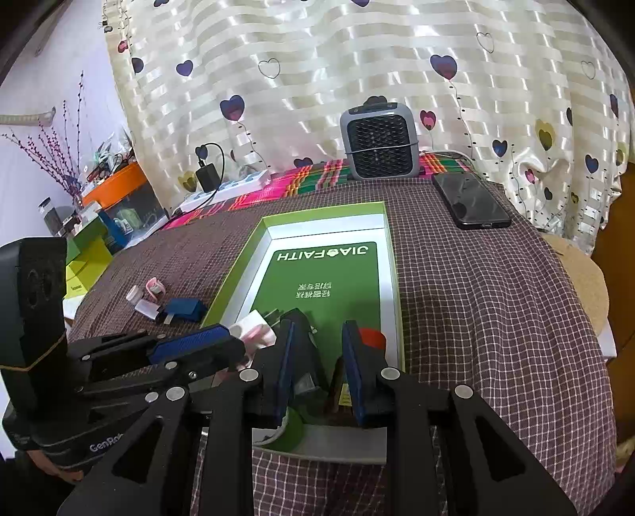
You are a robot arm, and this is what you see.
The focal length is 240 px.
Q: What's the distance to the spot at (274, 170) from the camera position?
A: The camera is 59.3cm from the spot at (274, 170).
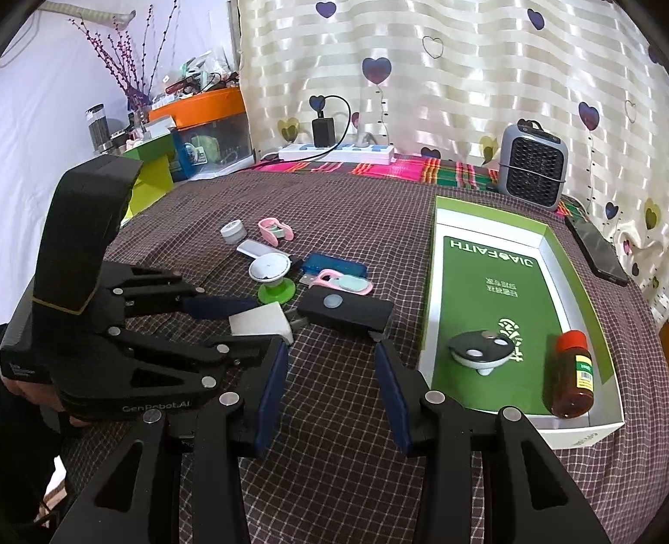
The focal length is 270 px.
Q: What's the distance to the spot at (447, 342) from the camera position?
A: The camera is 15.7cm from the spot at (447, 342).
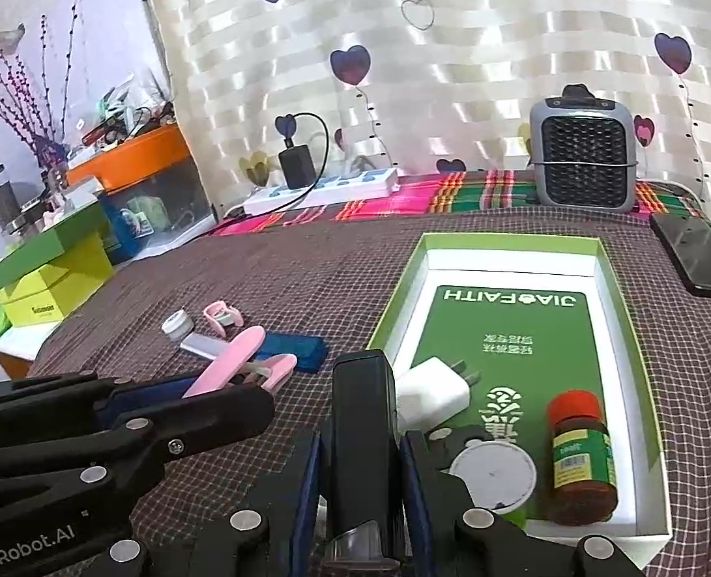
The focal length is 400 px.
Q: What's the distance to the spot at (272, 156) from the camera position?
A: The camera is 72.6cm from the spot at (272, 156).
